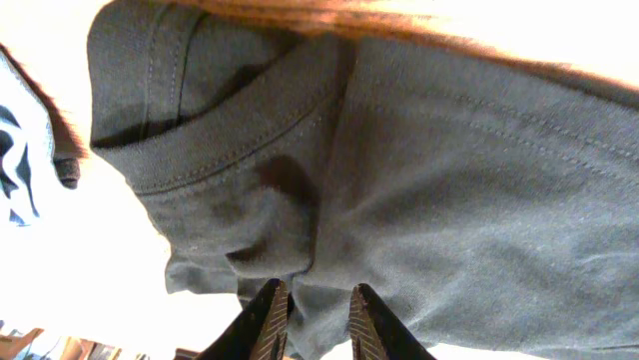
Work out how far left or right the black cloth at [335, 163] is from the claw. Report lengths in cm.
0.7 centimetres to the right
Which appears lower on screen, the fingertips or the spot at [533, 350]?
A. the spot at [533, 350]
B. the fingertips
A. the spot at [533, 350]
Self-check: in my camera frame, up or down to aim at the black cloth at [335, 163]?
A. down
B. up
B. up
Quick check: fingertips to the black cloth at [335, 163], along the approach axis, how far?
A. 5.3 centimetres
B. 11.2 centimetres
A. 5.3 centimetres
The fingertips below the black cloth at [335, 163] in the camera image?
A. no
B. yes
B. yes
